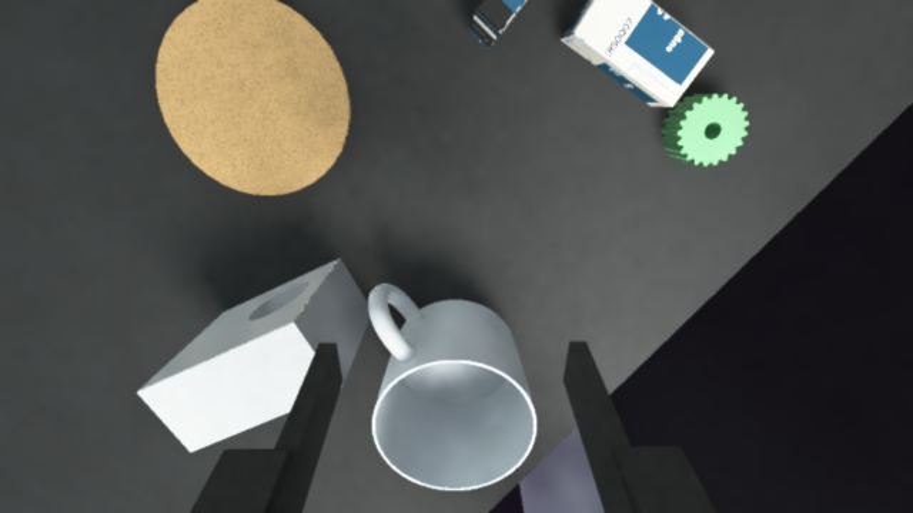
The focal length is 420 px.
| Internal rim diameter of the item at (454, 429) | 8.2 cm |
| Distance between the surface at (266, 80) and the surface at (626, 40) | 17.9 cm |
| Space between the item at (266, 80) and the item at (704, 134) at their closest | 17.0 cm |
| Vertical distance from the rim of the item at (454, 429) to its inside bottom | 6.5 cm |
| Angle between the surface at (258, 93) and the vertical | 90 deg |
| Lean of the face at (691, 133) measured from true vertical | 90 deg |
